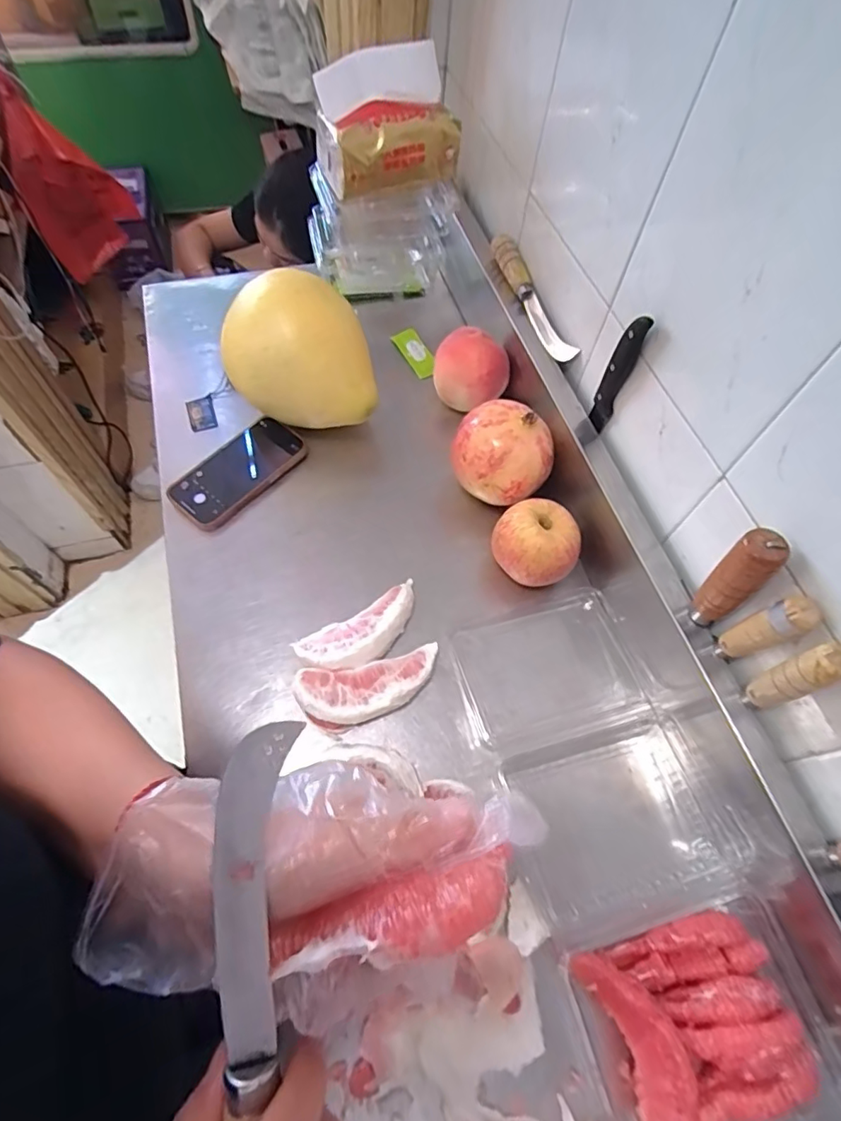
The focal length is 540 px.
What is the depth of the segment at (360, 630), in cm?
50.7
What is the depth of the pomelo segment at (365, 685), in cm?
48.2
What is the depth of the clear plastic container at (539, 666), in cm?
51.2
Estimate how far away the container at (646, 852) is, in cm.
43.6
